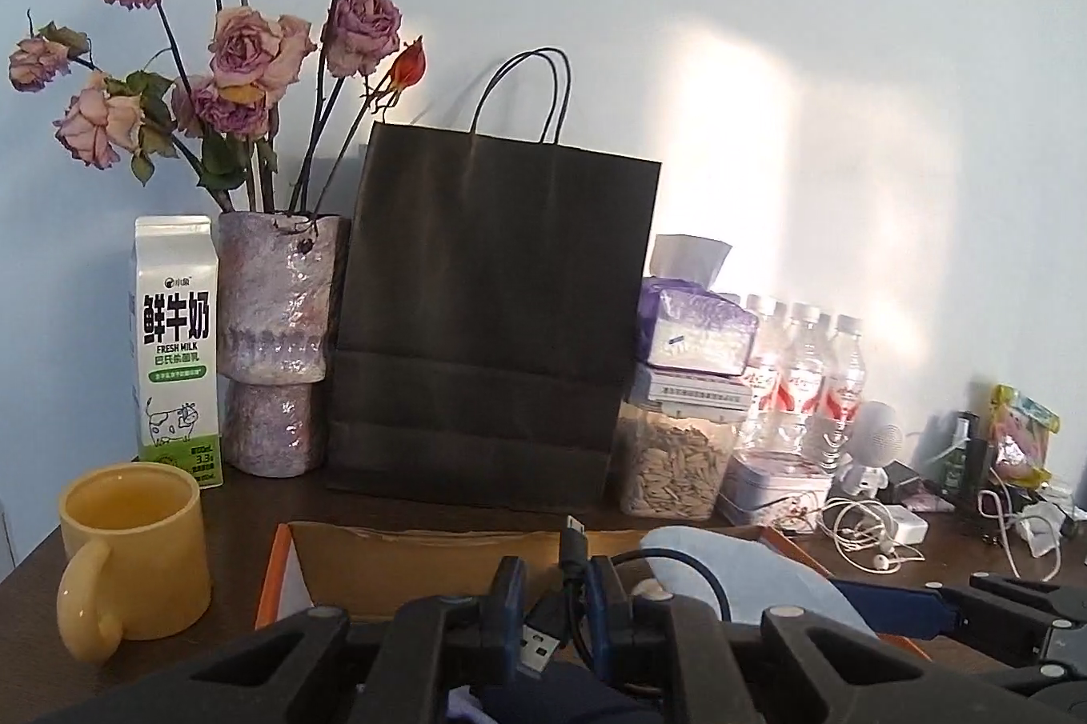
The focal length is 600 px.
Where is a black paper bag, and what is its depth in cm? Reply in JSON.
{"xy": [495, 260], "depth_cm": 49.2}
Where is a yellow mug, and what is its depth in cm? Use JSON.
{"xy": [135, 578], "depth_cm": 26.1}
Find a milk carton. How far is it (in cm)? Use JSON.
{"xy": [175, 260], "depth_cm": 39.2}
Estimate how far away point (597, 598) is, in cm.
11.2
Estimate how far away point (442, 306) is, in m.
0.50
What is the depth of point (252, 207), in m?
0.43
